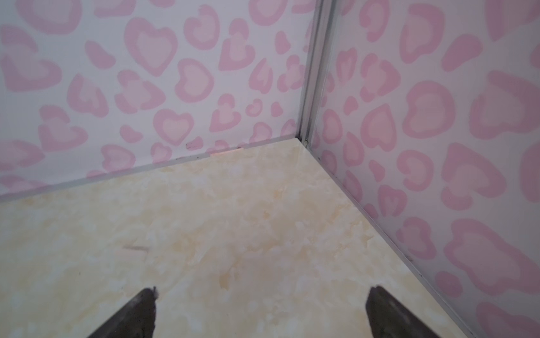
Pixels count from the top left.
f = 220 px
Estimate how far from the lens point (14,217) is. About 12.0in from the camera.
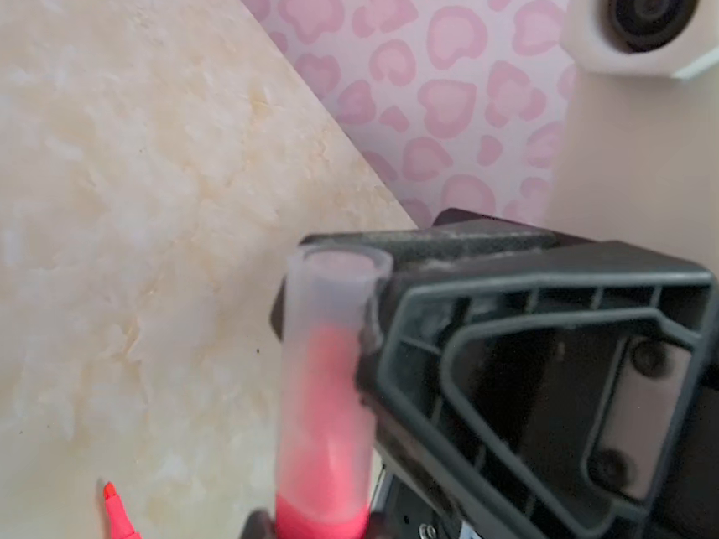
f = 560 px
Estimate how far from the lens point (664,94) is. About 5.4in from the camera.
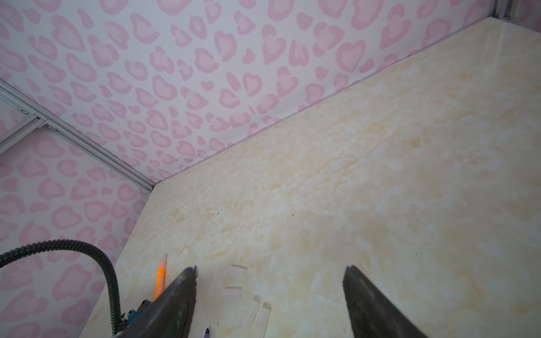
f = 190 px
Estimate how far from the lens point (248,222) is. About 16.5in from the camera.
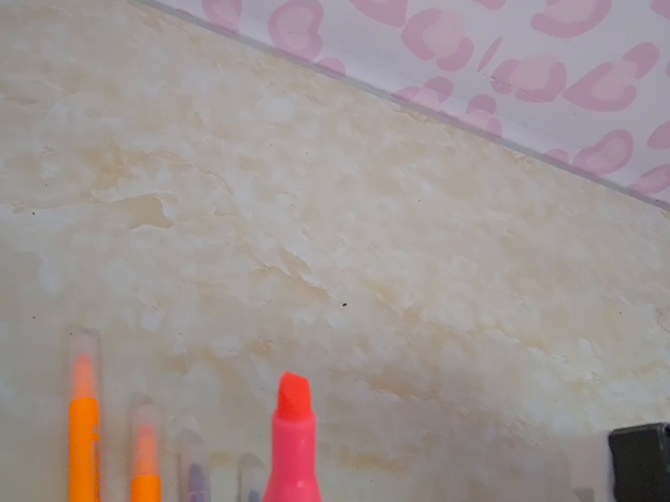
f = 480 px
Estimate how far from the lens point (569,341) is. About 16.7in from the camera.
